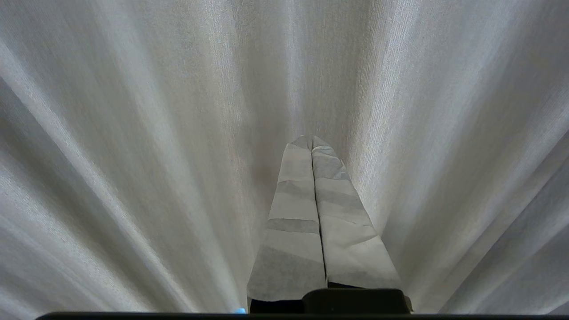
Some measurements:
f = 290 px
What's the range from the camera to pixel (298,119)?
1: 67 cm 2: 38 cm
2
